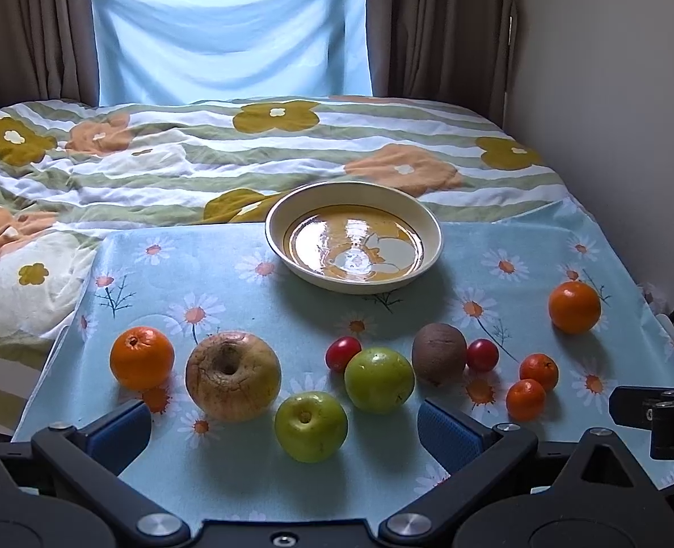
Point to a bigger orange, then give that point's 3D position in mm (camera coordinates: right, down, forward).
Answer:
[573,306], at (249, 28, 392)

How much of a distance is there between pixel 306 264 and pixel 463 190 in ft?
2.13

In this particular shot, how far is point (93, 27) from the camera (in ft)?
4.19

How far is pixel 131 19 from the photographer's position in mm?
1334

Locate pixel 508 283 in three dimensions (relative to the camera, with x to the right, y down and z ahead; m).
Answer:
(0.202, 0.009, 0.469)

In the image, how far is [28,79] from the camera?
1211 millimetres

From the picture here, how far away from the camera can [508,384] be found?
1.190ft

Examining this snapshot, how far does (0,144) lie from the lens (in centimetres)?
93.5

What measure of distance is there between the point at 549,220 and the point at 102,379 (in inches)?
24.69

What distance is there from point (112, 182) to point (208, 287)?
74.2cm

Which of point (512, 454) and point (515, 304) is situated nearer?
point (512, 454)

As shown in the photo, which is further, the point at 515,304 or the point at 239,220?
the point at 239,220

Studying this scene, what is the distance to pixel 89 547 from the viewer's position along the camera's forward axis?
45mm

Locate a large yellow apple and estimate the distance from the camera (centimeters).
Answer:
(233, 376), 29.1 centimeters

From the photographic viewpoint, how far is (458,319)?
422mm

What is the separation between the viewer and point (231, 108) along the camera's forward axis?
50.25 inches

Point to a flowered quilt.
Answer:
(178, 164)

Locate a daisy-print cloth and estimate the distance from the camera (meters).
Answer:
[405, 476], 0.294 meters

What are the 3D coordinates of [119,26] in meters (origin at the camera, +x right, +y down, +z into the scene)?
(-0.839, -1.039, 1.339)

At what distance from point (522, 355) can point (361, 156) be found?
0.80 metres

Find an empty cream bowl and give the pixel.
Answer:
(291, 243)

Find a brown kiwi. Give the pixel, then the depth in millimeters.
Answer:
[439, 354], 345 millimeters

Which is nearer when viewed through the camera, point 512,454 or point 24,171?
point 512,454
